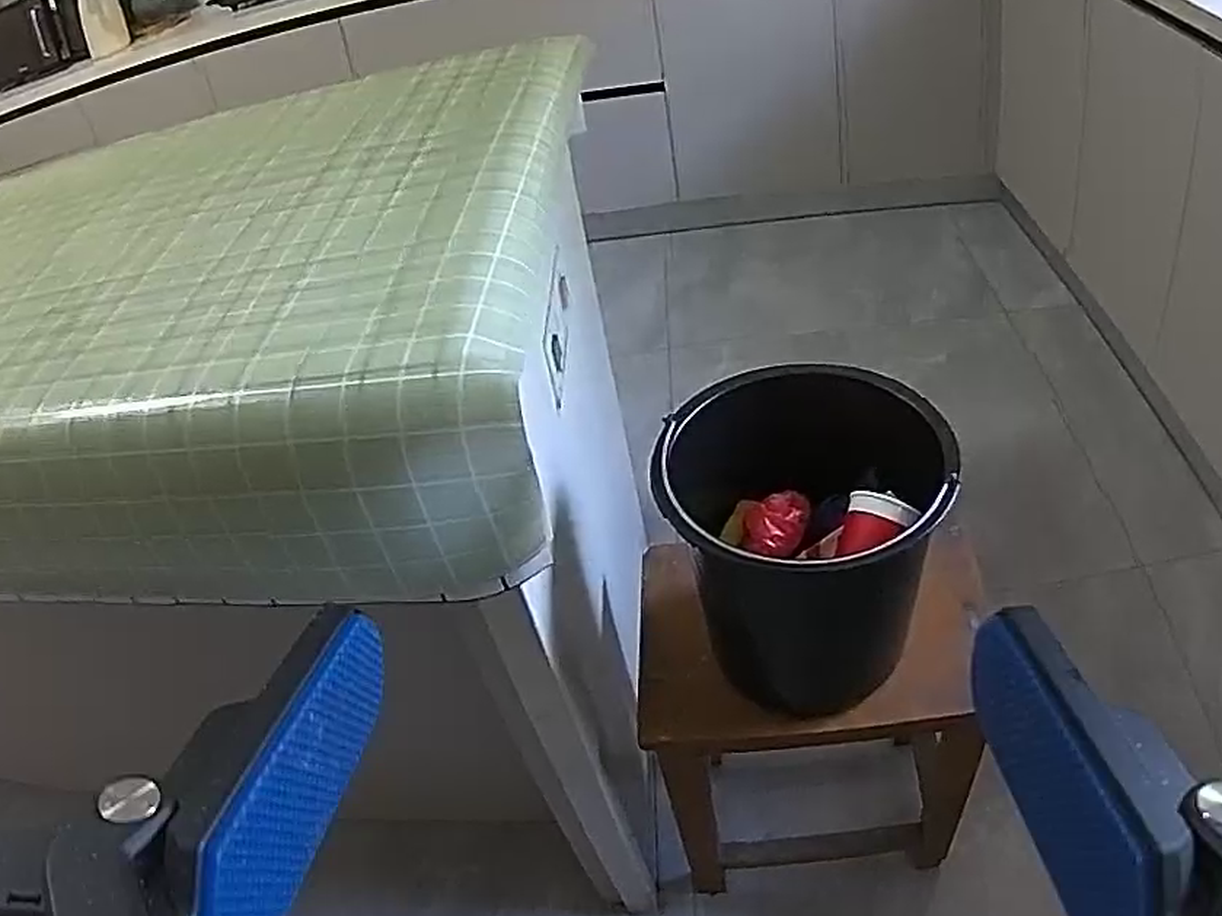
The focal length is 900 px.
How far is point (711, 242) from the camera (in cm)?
234.5
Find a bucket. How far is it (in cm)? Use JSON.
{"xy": [801, 613], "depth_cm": 66.7}
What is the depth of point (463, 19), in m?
2.015
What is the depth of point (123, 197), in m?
0.856
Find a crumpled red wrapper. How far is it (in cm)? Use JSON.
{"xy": [774, 519], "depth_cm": 76.1}
